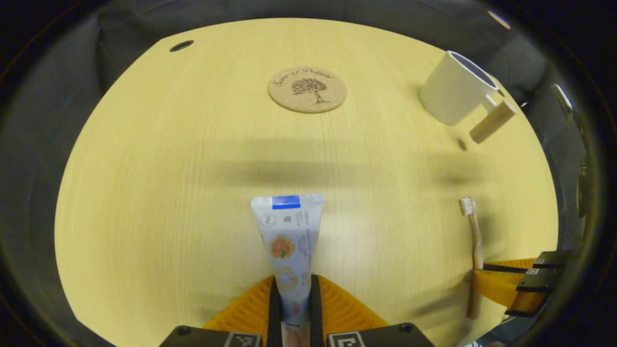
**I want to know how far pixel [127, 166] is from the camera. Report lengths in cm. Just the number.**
16.3

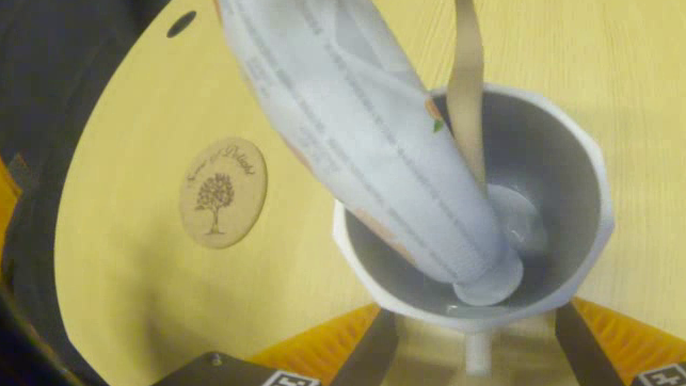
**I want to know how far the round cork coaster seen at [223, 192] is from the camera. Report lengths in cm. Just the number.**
25.6

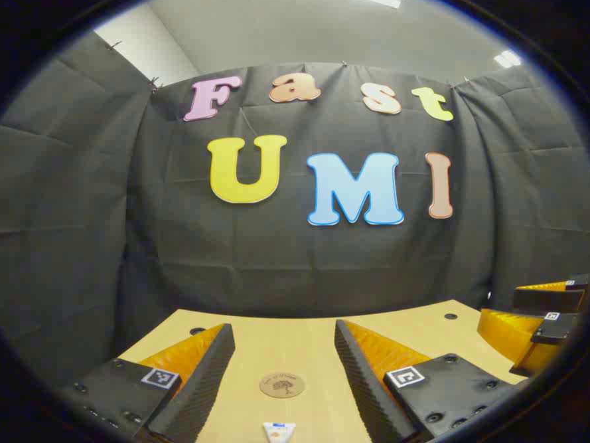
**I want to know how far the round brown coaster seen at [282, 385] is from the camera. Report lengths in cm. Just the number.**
27.5

